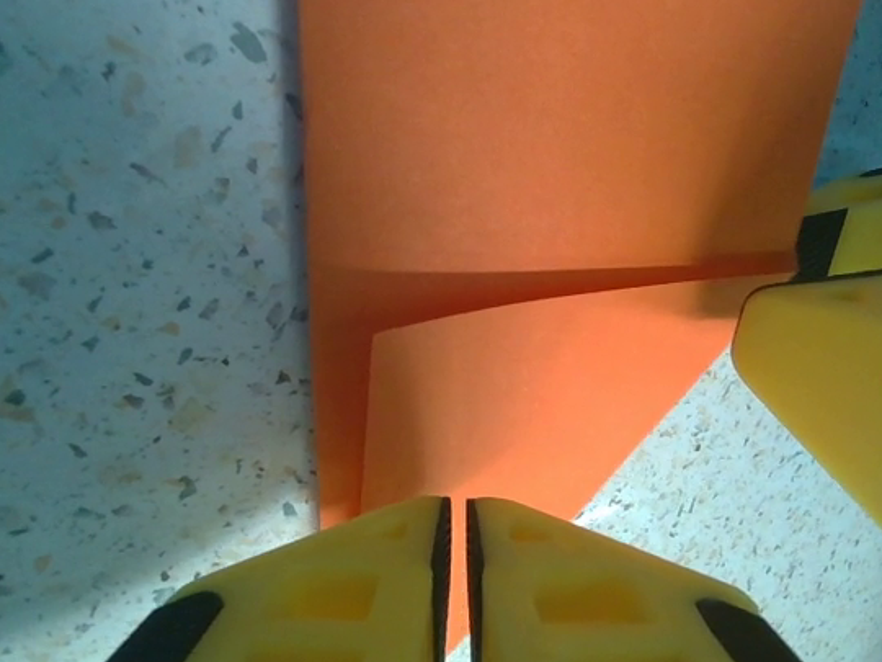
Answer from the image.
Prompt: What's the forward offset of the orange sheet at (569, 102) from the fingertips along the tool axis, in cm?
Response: Roughly 3.3 cm.

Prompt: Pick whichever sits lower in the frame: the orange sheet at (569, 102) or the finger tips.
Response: In the frame, the finger tips appear lower than the orange sheet at (569, 102).

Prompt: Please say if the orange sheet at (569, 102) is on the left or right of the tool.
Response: Easy: right.

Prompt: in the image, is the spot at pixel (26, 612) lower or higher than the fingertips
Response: The spot at pixel (26, 612) is lower in the image.

